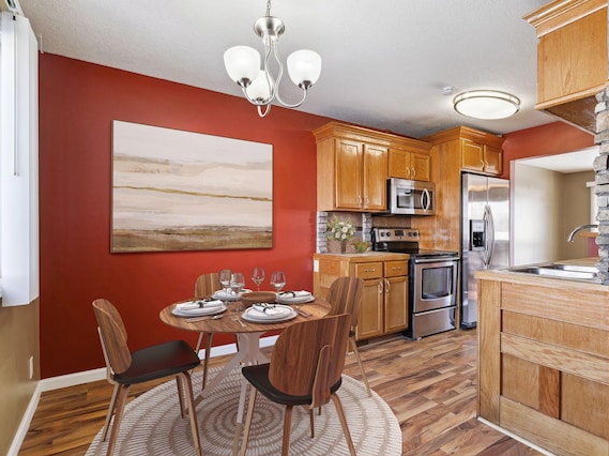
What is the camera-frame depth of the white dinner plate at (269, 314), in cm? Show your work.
Edges: (241, 314), (297, 314)
Physical size parallel to the image plane ~ 29.9 cm
Size in the image = 297 - 241 = 56 px
Focal length ~ 340 px
Distance from the camera = focal length * physical size / size in the image = 340 * 29.9 / 56 = 181.5 cm
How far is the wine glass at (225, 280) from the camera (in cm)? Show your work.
Edges: (226, 269), (225, 291)
Physical size parallel to the image plane ~ 14.5 cm
Size in the image = sqrt((226 - 225)**2 + (291 - 269)**2) = 22 px
Distance from the camera = focal length * physical size / size in the image = 340 * 14.5 / 22 = 224.1 cm
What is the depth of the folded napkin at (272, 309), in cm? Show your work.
Edges: (253, 307), (287, 310)
Physical size parallel to the image plane ~ 18.8 cm
Size in the image = sqrt((287 - 253)**2 + (310 - 307)**2) = 34 px
Distance from the camera = focal length * physical size / size in the image = 340 * 18.8 / 34 = 188.0 cm
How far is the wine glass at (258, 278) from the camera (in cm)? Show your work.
Edges: (258, 267), (258, 290)
Physical size parallel to the image plane ~ 16.0 cm
Size in the image = 290 - 267 = 23 px
Distance from the camera = focal length * physical size / size in the image = 340 * 16.0 / 23 = 236.5 cm
